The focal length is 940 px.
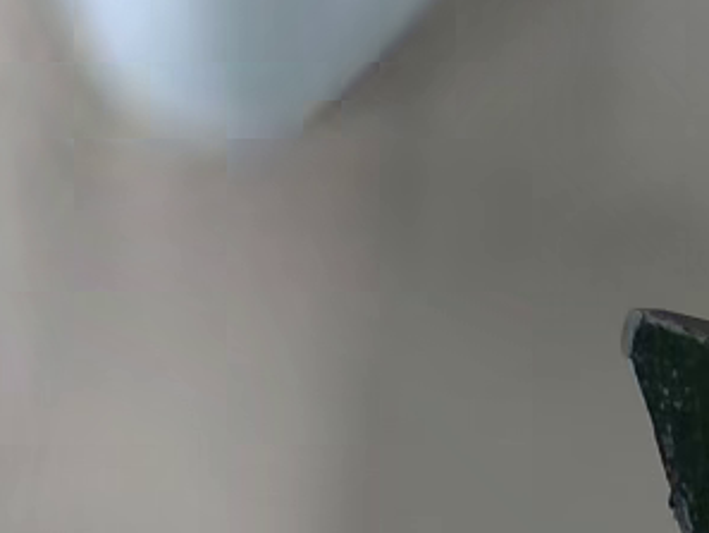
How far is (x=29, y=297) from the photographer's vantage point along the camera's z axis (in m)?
0.157

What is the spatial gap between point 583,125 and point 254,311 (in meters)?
0.057

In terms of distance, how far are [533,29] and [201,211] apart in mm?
56

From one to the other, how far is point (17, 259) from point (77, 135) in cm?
2.6

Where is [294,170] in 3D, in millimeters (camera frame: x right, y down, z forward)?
(-9, -14, 141)

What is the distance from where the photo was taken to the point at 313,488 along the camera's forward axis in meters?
0.159

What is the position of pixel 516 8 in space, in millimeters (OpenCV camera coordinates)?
(21, -35, 129)

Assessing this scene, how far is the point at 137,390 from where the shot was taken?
0.160 m

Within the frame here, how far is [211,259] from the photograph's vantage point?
15.0 centimetres

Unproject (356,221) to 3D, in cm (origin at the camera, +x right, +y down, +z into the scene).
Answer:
(0.0, -0.7, 14.2)

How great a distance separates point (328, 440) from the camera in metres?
0.156

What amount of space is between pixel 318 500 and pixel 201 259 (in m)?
0.046

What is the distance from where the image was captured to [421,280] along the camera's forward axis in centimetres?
14.4

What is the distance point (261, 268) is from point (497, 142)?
0.136ft

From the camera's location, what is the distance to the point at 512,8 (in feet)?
0.424

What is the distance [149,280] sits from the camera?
0.153 metres

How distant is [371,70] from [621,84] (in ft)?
0.111

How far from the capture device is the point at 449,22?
0.427 ft
